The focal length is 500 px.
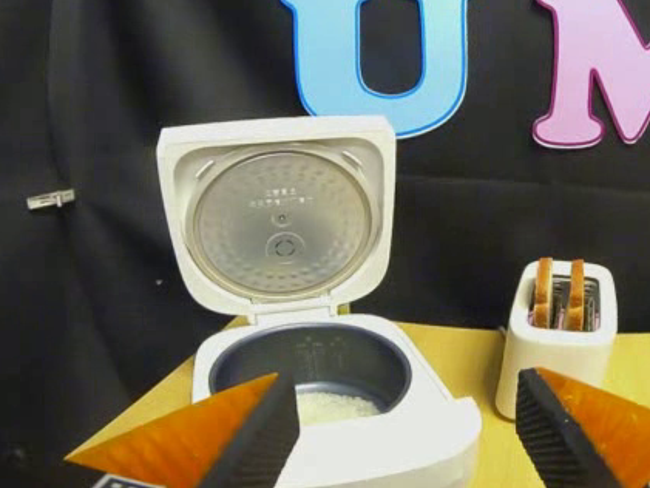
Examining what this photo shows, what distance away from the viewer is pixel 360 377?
580 millimetres

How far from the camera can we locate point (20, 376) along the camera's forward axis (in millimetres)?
860

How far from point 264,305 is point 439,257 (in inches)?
14.07

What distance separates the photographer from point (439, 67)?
2.262ft

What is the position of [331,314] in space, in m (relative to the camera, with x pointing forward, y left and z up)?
(0.601, -0.006, -0.098)

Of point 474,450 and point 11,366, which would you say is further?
point 11,366

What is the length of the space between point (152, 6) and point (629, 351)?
105.5 centimetres

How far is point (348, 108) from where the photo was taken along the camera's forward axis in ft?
2.49

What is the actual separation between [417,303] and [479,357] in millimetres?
180

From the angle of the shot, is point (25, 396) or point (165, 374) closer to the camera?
point (25, 396)

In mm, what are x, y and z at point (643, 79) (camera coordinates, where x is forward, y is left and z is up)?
(591, -477, 264)

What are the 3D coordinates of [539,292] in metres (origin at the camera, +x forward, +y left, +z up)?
(0.520, -0.238, -0.070)

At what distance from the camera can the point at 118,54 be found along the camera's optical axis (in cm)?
82.9

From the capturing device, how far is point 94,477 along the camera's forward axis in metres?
0.09

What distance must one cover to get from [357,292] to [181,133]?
292mm

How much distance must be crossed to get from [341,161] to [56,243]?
74.0 centimetres

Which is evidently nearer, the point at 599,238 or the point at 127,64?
the point at 599,238

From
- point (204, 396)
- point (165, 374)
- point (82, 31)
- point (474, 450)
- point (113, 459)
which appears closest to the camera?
point (113, 459)

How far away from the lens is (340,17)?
0.70 metres

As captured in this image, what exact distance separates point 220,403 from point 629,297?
0.81m

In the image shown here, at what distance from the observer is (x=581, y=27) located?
0.59 m

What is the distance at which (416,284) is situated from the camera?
0.85 m

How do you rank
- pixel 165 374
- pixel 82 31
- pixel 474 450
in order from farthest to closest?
pixel 165 374 > pixel 82 31 > pixel 474 450
